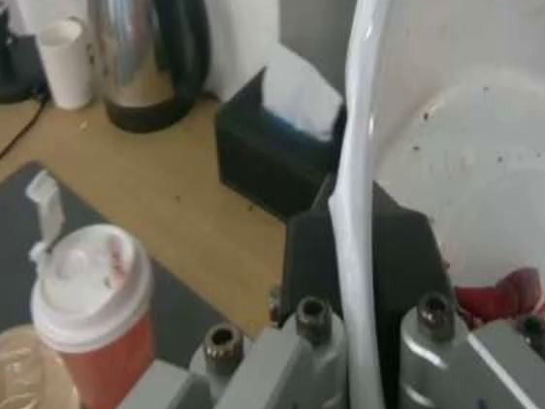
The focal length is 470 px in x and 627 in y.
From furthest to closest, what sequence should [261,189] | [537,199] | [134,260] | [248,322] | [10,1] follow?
1. [10,1]
2. [261,189]
3. [248,322]
4. [134,260]
5. [537,199]

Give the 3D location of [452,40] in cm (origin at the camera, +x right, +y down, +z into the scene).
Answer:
(7.0, -4.8, 17.4)

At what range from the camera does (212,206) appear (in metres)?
0.70

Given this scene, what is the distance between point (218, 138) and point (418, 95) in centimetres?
51.3

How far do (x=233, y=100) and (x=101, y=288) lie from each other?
359 mm

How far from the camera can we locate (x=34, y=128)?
0.81 m

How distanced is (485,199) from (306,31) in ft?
1.92

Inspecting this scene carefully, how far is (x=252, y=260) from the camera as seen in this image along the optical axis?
0.64m

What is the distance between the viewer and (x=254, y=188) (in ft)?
2.25

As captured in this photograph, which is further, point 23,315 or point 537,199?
point 23,315

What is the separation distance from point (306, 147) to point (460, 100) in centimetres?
44.0

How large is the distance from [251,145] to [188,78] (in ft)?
0.60

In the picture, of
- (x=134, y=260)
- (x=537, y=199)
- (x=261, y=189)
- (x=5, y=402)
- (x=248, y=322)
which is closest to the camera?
(x=537, y=199)

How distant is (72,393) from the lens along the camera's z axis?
46.7 cm

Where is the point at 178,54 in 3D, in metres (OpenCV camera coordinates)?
(-0.149, -0.182, 0.763)

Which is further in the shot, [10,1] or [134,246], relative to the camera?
[10,1]

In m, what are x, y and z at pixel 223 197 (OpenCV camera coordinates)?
(-0.070, -0.009, 0.709)

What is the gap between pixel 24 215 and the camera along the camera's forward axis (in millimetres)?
693

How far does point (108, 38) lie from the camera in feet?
2.36

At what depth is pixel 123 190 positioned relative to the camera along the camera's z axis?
719mm

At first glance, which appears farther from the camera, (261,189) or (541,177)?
(261,189)

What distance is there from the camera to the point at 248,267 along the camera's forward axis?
0.64 metres

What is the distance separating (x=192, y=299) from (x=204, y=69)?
28.7cm
